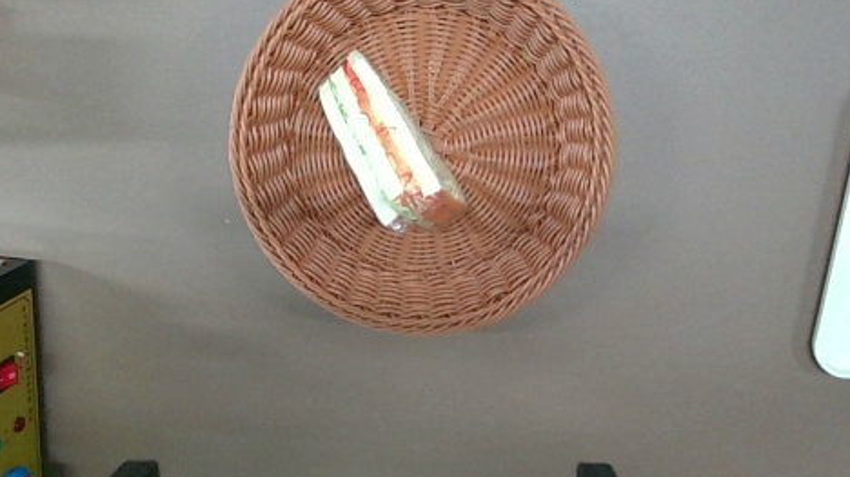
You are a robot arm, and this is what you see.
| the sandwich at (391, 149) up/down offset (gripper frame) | 6.6 cm up |
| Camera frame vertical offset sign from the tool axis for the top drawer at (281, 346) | top drawer not visible |
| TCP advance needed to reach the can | not found |
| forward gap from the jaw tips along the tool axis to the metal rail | not in the image |
